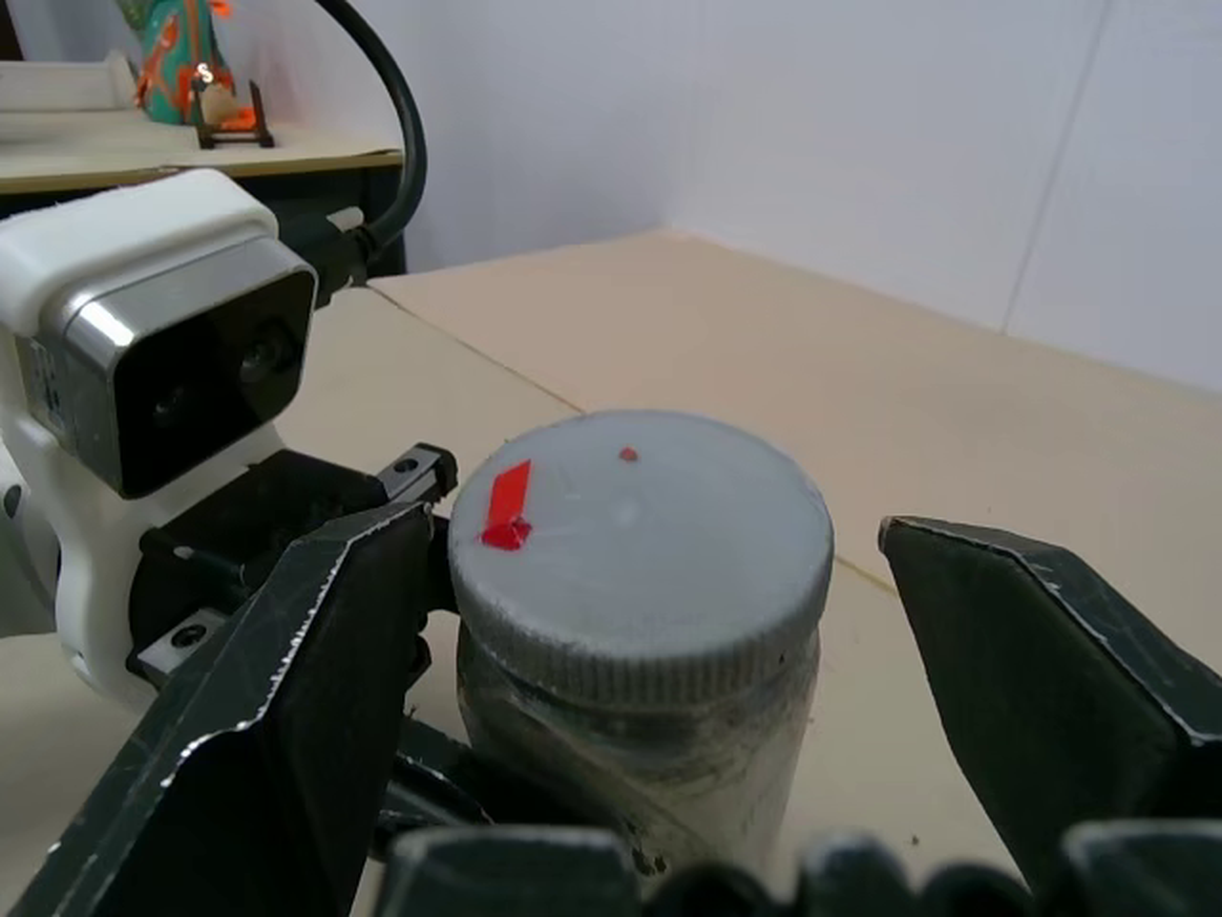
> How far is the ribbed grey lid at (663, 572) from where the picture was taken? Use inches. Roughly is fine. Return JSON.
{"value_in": 4}
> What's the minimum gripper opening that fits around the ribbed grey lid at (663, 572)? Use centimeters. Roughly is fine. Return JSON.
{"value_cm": 5}
